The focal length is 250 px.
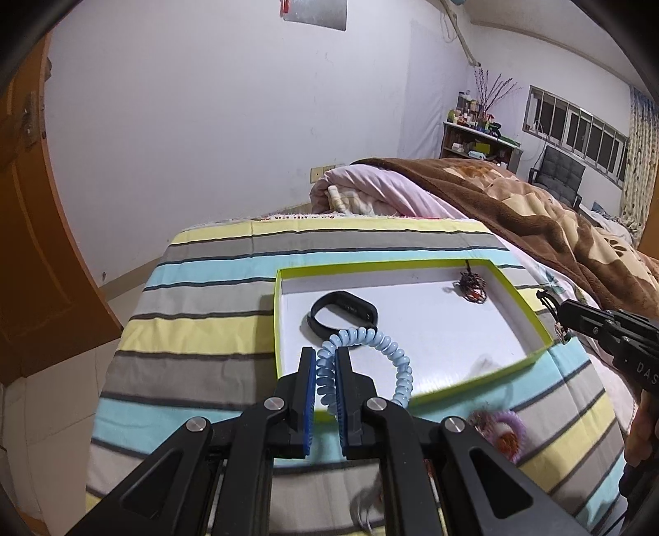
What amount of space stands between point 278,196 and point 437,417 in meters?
1.345

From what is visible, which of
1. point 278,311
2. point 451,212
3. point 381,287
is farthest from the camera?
point 451,212

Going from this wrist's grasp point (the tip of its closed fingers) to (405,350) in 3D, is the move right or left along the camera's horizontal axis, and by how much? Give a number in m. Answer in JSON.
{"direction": "right", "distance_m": 0.074}

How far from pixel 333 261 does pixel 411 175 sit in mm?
466

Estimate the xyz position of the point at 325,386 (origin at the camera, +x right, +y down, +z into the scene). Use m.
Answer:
(0.000, 0.047, 0.115)

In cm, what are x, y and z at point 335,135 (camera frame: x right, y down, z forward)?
(4.9, -89.6, 129.3)

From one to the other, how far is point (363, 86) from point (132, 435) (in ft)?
5.725

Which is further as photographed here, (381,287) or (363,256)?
(363,256)

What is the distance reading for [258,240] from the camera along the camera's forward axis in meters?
0.354

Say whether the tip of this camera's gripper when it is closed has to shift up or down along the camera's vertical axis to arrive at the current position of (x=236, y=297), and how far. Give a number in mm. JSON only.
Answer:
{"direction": "up", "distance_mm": 25}

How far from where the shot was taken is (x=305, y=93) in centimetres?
102.5

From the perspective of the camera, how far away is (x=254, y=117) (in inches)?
38.06

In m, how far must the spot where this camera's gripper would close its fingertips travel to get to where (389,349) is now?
0.034

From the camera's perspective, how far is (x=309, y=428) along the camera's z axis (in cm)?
7.1

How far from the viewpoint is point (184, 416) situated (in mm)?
163

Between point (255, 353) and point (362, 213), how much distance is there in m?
0.508

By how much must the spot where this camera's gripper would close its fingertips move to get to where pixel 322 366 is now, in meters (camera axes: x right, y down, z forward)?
(-0.002, 0.004, -0.010)

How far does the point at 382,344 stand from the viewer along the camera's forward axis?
13.2 centimetres

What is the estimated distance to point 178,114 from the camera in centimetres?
74.2

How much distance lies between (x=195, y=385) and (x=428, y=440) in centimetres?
19.3

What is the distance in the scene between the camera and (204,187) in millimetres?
1031

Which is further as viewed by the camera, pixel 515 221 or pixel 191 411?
pixel 515 221

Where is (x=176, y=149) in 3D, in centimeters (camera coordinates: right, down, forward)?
(-65.1, -60.4, 83.9)

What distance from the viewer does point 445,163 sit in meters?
0.834

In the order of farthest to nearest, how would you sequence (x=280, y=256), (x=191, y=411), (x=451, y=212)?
(x=451, y=212), (x=280, y=256), (x=191, y=411)

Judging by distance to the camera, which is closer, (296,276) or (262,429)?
(262,429)

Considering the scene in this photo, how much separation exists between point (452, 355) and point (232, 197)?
1.227 metres
